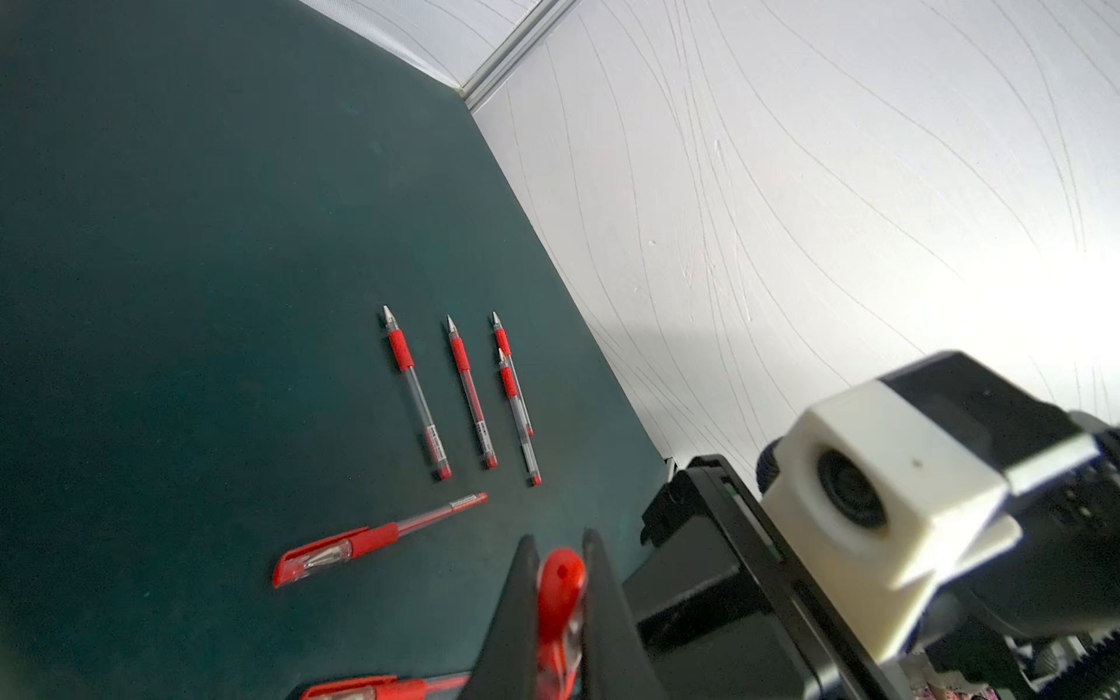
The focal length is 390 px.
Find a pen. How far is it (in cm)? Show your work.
Location: (406, 363)
Edges: (385, 305), (446, 477)
Apparent span = √((446 − 385)² + (477 − 305)²) = 182 px
Physical span ≈ 13.3 cm
Distance from the camera = focal length × physical span / apparent span = 390 × 13.3 / 182 = 28.5 cm
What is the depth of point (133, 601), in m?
0.15
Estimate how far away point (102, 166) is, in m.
0.20
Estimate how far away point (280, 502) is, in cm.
20.0
